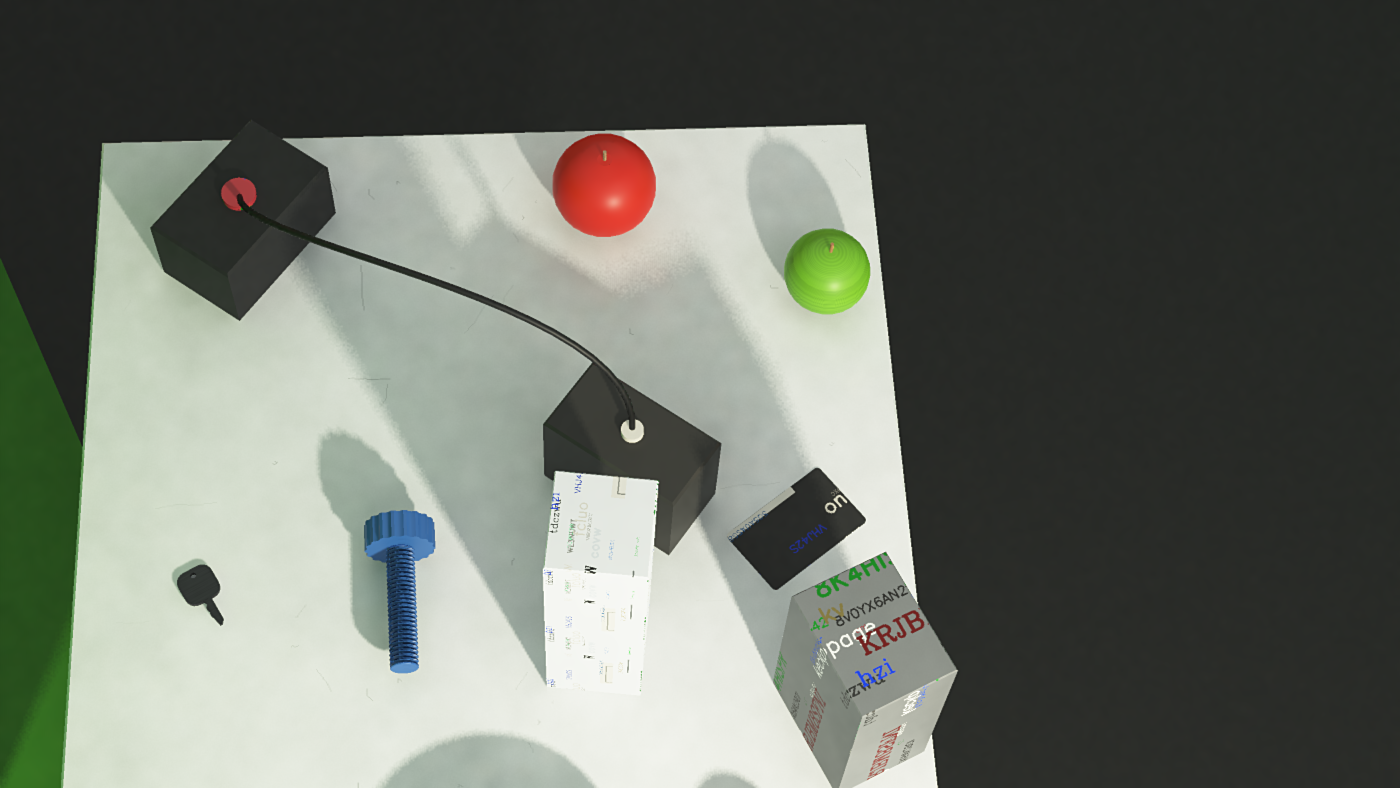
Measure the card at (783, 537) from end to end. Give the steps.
Physical size ≈ 8.4 cm
Edges: (750, 563), (842, 493)
Apparent size = √((842 - 750)² + (563 - 493)²) = 116 px
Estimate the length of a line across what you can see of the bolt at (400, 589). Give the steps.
Physical size ≈ 11.0 cm
Edges: (400, 511), (400, 673)
Apparent size = 673 - 511 = 162 px
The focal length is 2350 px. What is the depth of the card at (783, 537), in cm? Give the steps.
Depth = focal length × physical size / apparent size = 2350 × 8.4 / 116 = 170.2 cm
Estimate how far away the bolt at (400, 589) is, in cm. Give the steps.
Depth = focal length × physical size / apparent size = 2350 × 11.0 / 162 = 159.6 cm
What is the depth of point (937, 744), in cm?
231.9
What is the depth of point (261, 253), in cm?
167.0
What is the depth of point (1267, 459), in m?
2.479
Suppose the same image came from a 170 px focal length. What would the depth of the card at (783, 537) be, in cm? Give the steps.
Depth = focal length × physical size / apparent size = 170 × 8.4 / 116 = 12.3 cm
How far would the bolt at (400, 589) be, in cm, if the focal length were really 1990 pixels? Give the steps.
Depth = focal length × physical size / apparent size = 1990 × 11.0 / 162 = 135.1 cm
